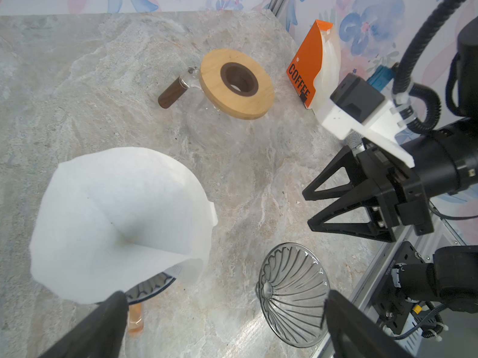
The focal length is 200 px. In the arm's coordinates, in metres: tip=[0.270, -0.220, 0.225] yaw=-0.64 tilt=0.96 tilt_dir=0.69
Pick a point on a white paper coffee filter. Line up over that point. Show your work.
White paper coffee filter: pixel (120, 224)
Going straight down, the gripper lands at: (172, 294)
Gap right in the image ≈ -0.066 m
Gap up in the image ≈ 0.055 m
Image right, in the arm's axes = (cos(yaw), sin(yaw)) = (cos(-0.64), sin(-0.64)) = (0.802, -0.597)
Image up, in the arm's axes = (-sin(yaw), cos(yaw)) = (0.597, 0.802)
Move = gap right × image right + gap up × image up = -0.066 × (0.802, -0.597) + 0.055 × (0.597, 0.802) = (-0.020, 0.084) m
Target = tip + move = (0.270, -0.220) + (-0.020, 0.084) = (0.250, -0.136) m
Length of the move = √((-0.020)² + 0.084²) = 0.086 m
Already lined up (within 0.02 m)? 0.086 ≥ 0.02, so no
